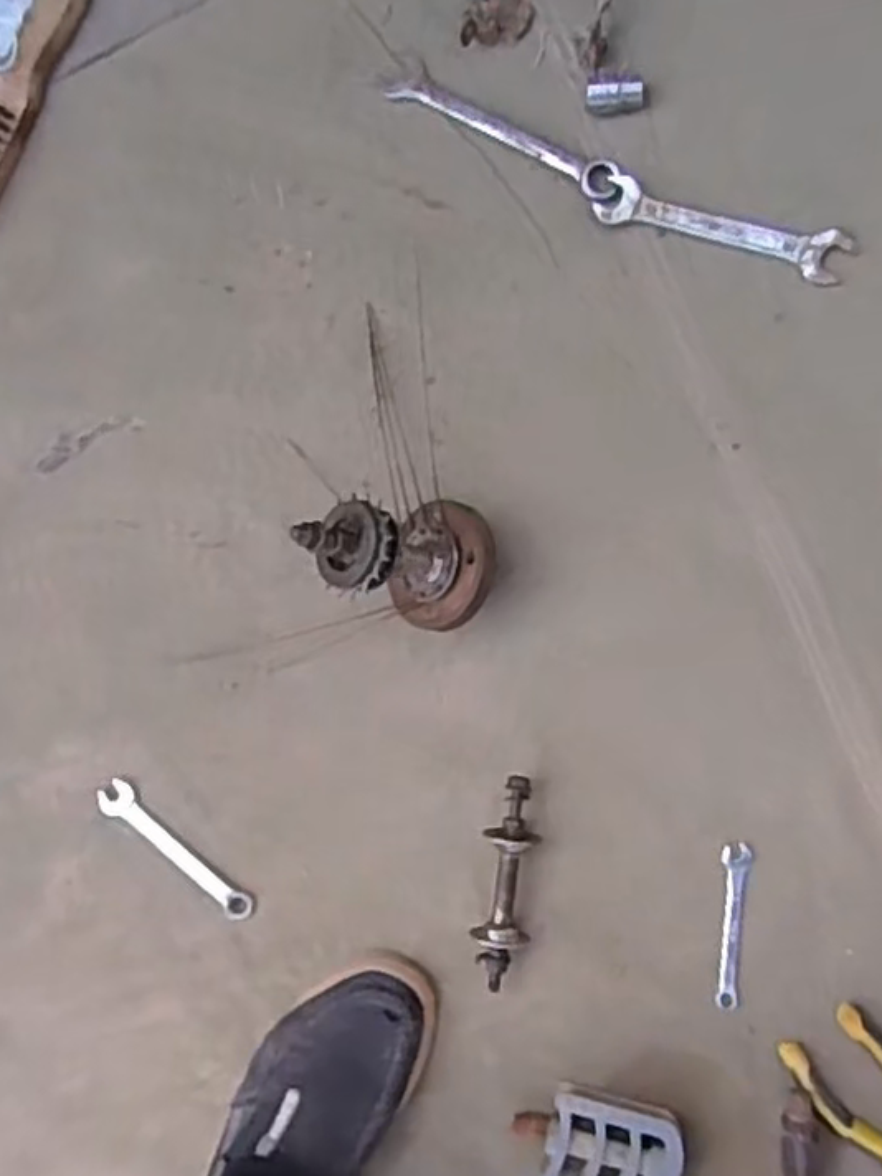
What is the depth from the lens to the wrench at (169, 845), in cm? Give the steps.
Edges: (103, 786), (246, 918)
Actual size parallel to the image plane: about 14.3 cm
Size in the image = sqrt((246 - 103)^2 + (918 - 786)^2) = 195 px
Focal length: about 1060 px
Depth = focal length * actual size / size in the image = 1060 * 14.3 / 195 = 77.7 cm
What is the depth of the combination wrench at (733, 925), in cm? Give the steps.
Edges: (737, 841), (730, 1010)
Actual size parallel to the image plane: about 11.3 cm
Size in the image = sqrt((737 - 730)^2 + (1010 - 841)^2) = 169 px
Depth = focal length * actual size / size in the image = 1060 * 11.3 / 169 = 70.9 cm
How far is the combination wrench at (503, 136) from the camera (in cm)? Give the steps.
Edges: (392, 83), (621, 194)
Actual size parallel to the image plane: about 18.0 cm
Size in the image = sqrt((621 - 392)^2 + (194 - 83)^2) = 254 px
Depth = focal length * actual size / size in the image = 1060 * 18.0 / 254 = 75.1 cm
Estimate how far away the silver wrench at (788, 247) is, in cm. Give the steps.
Edges: (582, 176), (848, 252)
Actual size parallel to the image plane: about 19.1 cm
Size in the image = sqrt((848 - 582)^2 + (252 - 176)^2) = 277 px
Depth = focal length * actual size / size in the image = 1060 * 19.1 / 277 = 73.1 cm
